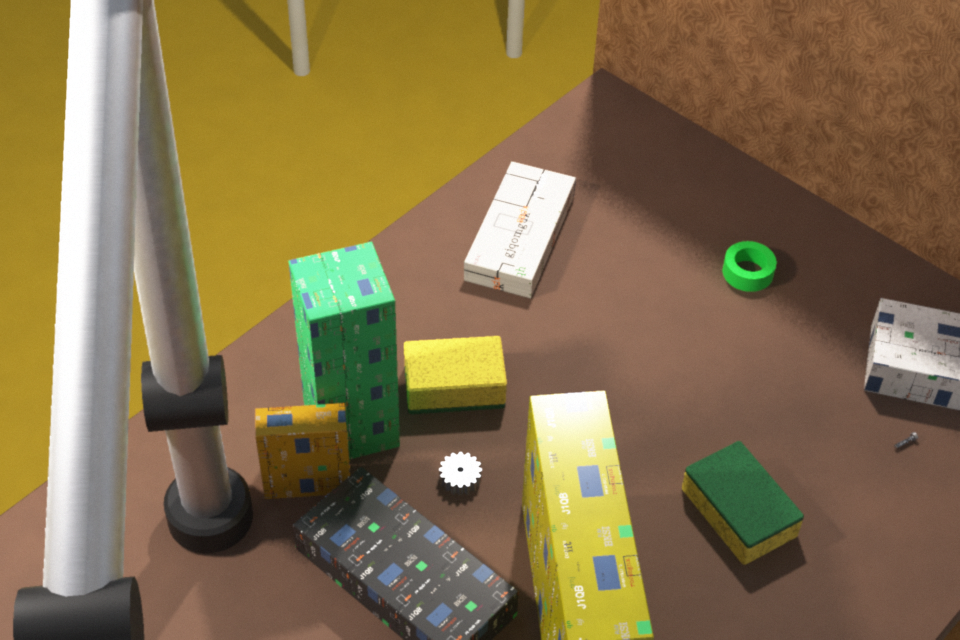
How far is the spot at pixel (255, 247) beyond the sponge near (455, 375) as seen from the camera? 107 centimetres
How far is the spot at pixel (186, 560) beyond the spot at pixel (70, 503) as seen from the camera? 48 centimetres
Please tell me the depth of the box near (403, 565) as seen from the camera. 128 centimetres
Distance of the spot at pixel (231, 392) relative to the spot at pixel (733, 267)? 50 centimetres
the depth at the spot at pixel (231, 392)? 144 centimetres
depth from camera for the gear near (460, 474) 137 centimetres
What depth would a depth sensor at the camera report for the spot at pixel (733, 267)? 153 centimetres
